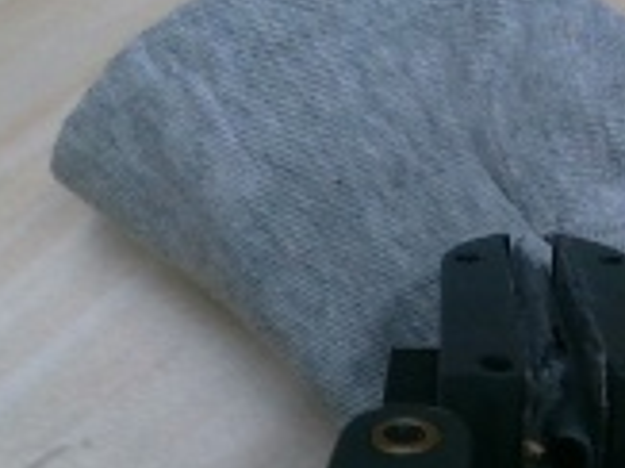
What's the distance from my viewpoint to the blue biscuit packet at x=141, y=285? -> There isn't a blue biscuit packet in this view.
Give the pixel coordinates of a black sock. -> I'd need a view that shows the black sock, and this one doesn't.
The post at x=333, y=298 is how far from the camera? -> No post in view, so I can't say.
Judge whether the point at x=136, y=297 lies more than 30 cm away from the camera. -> No
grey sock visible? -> Yes
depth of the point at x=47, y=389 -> Roughly 11.8 cm
